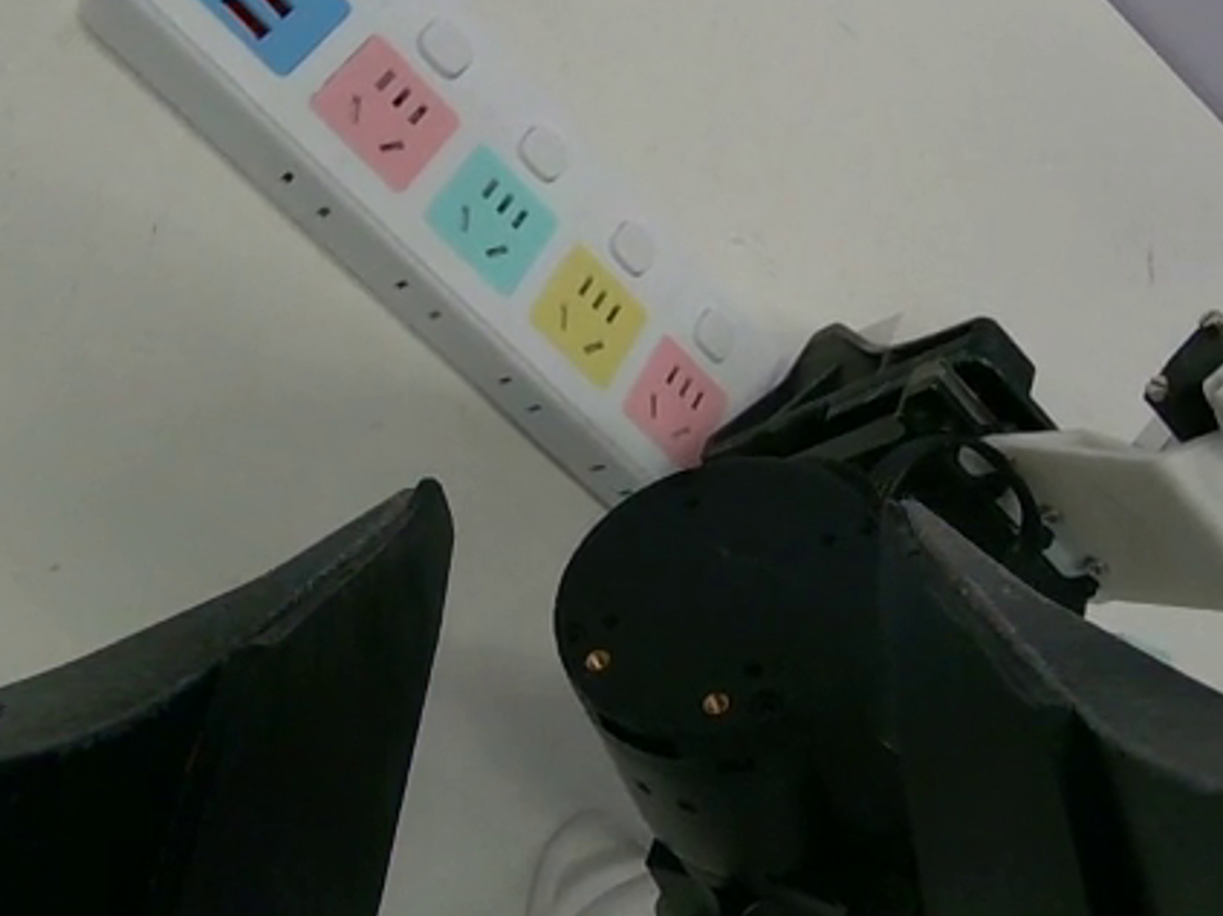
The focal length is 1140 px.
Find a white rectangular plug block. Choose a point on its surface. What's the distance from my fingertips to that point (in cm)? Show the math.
Where the fingertips would meet: pixel (659, 520), depth ≈ 14.9 cm
White rectangular plug block: pixel (267, 4), depth ≈ 29.3 cm
Ahead = object depth − fingertip depth = 29.3 − 14.9 = 14.4 cm
Right of the fingertips ≈ -10.8 cm
Down from the fingertips ≈ -11.7 cm
Distance = √(ahead² + right² + down²) = √(14.4² + (-10.8)² + (-11.7)²) = 21.5 cm
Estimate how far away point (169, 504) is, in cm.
28.5
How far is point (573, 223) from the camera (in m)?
0.349
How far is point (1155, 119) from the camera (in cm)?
71.9
